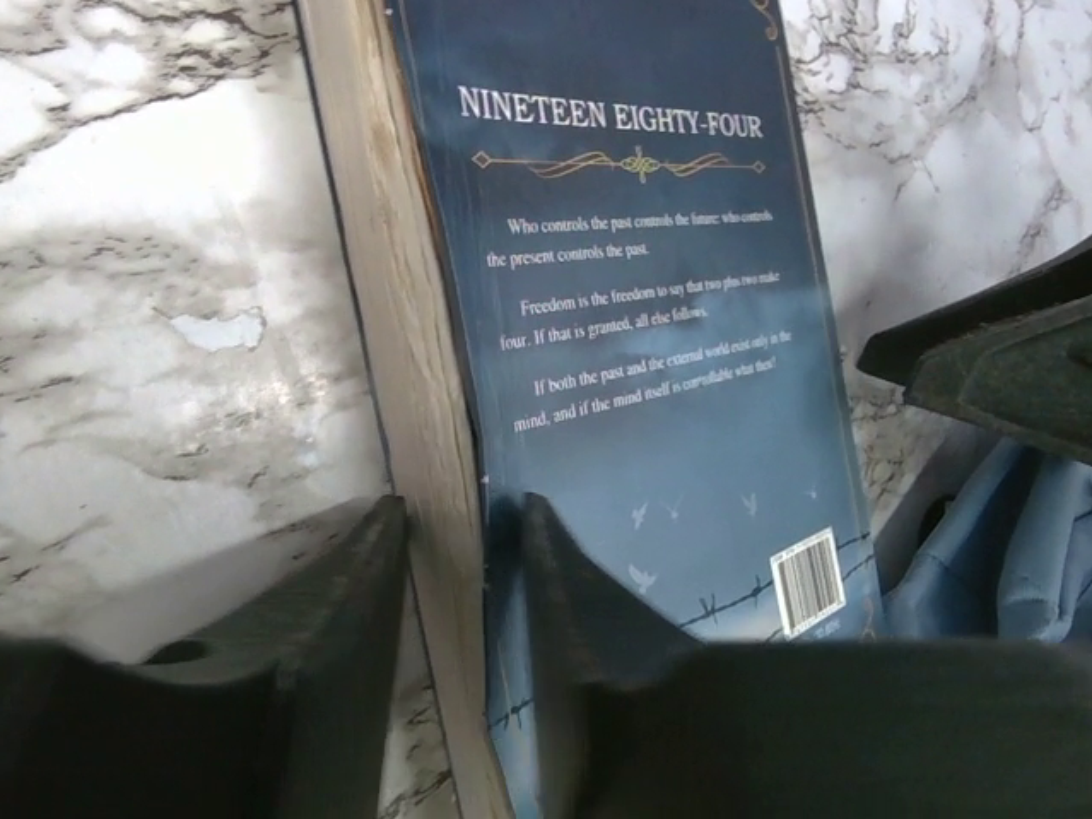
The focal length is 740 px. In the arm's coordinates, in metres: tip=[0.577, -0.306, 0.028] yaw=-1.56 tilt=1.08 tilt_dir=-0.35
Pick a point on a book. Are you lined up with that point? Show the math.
Book: pixel (561, 137)
Spot straight below the gripper: (460, 512)
Error right in the image ~ 0.019 m
Error up in the image ~ 0.081 m
Image right, in the arm's axes = (cos(yaw), sin(yaw)) = (cos(-1.56), sin(-1.56)) = (0.011, -1.000)
Image up, in the arm's axes = (-sin(yaw), cos(yaw)) = (1.000, 0.011)
Move = error right * image right + error up * image up = 0.019 * (0.011, -1.000) + 0.081 * (1.000, 0.011) = (0.081, -0.018) m
Target = tip + move = (0.577, -0.306) + (0.081, -0.018) = (0.658, -0.324) m
Length of the move = sqrt(0.081**2 + (-0.018)**2) = 0.083 m
Lined up (within 0.02 m)? 0.083 >= 0.02, so no
